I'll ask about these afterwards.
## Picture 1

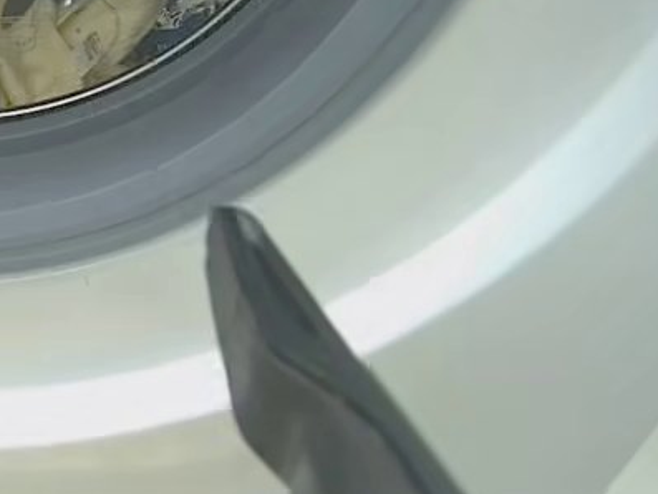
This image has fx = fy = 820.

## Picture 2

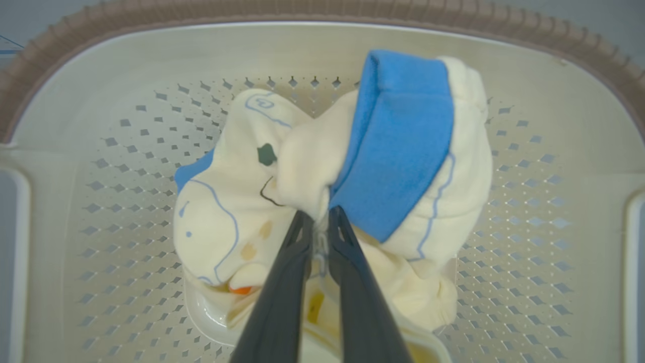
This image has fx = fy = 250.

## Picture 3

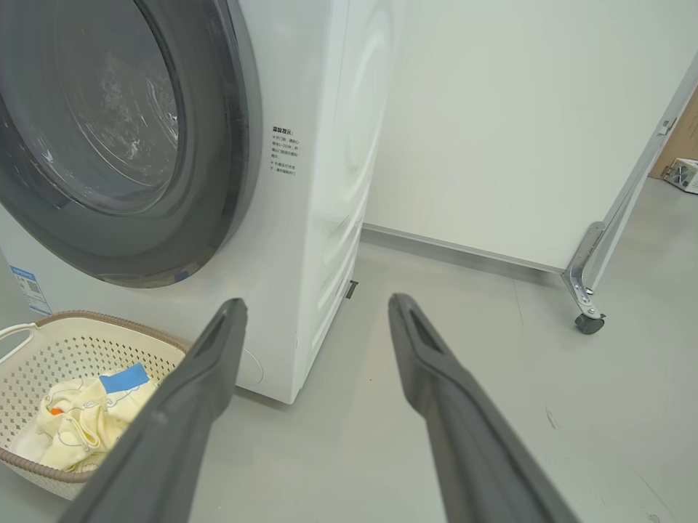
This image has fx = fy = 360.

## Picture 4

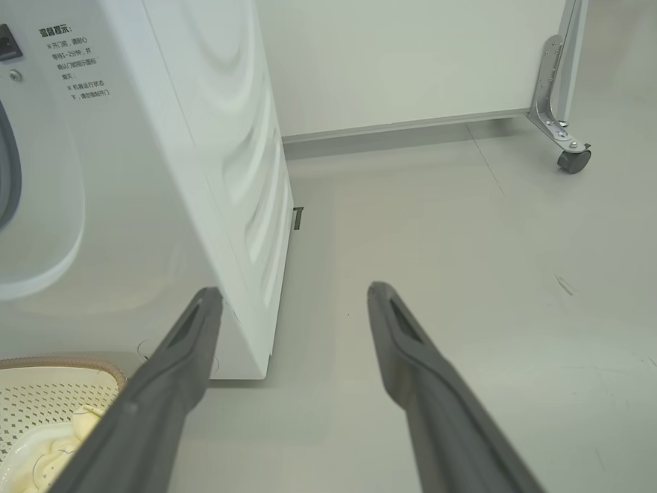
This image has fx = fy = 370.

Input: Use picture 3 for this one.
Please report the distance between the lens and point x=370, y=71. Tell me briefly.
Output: The camera is 48.6 centimeters from point x=370, y=71.
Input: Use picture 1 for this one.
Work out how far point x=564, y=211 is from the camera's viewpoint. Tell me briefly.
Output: Close to 29.6 centimeters.
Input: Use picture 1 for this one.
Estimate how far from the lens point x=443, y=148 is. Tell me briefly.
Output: Roughly 28.7 centimeters.
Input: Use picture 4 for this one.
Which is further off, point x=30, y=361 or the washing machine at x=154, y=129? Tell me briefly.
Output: It's point x=30, y=361.
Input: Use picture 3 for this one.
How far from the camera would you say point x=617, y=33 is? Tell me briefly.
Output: The depth is 78.3 centimeters.
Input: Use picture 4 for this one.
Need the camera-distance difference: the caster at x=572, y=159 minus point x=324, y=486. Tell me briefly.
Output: 39.2 centimeters more distance.
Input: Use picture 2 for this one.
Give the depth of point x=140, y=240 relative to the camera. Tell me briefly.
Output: I'd estimate 19.5 centimeters.
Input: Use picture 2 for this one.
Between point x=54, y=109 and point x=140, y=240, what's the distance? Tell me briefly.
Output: Roughly 11.3 centimeters in a straight line.
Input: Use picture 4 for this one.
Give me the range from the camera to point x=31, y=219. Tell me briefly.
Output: Its depth is about 33.9 centimeters.
